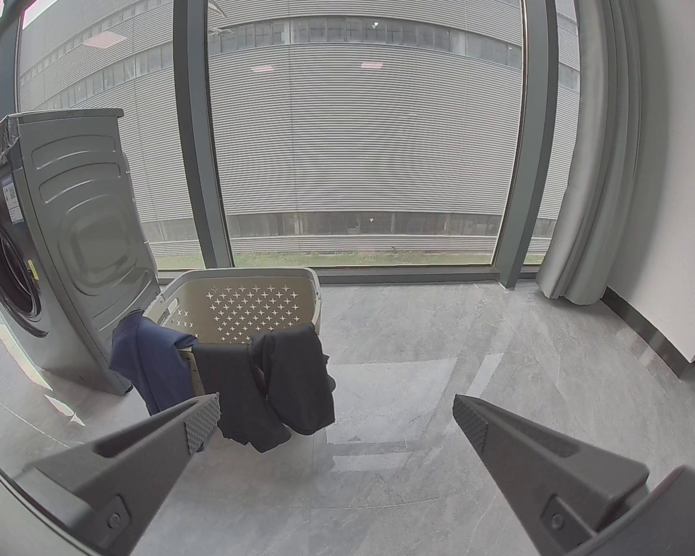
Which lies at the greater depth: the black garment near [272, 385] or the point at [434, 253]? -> The point at [434, 253]
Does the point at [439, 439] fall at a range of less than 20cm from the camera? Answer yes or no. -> No
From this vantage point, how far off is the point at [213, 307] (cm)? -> Approx. 65.6cm
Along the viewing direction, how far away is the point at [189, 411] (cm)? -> Approx. 7.9cm
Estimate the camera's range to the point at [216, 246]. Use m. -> Approx. 1.047m
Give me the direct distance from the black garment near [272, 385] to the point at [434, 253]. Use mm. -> Approx. 1107mm
